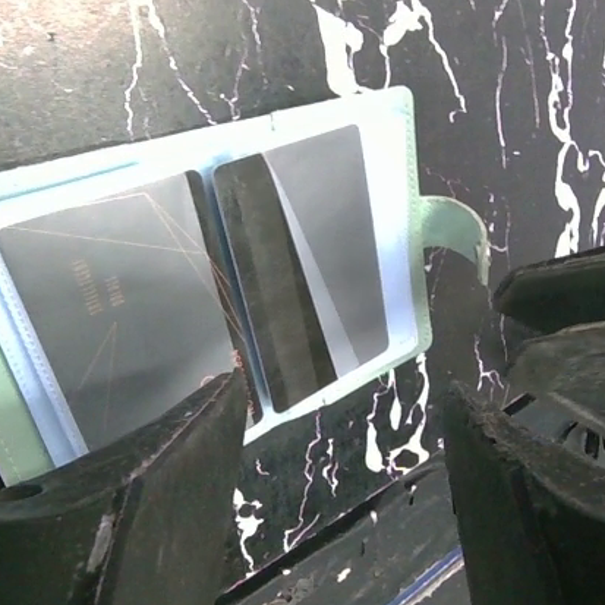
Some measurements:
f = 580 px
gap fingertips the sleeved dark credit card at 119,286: 6.4 centimetres
